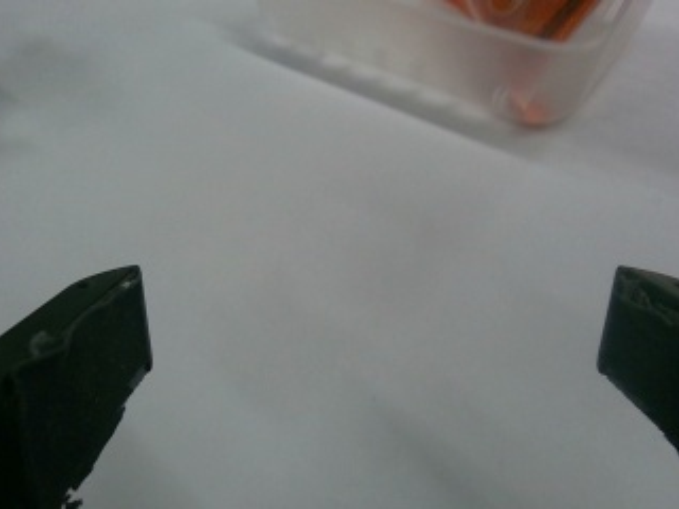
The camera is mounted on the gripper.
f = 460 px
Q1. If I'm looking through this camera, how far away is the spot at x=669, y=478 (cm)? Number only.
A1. 14.9

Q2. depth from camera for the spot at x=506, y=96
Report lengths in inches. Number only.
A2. 9.3

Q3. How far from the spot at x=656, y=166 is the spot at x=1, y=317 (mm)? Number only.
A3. 318

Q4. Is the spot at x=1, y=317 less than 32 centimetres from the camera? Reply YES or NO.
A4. YES

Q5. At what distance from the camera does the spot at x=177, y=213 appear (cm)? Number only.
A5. 23.9

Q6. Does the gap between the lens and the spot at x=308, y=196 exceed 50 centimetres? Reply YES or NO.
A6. NO

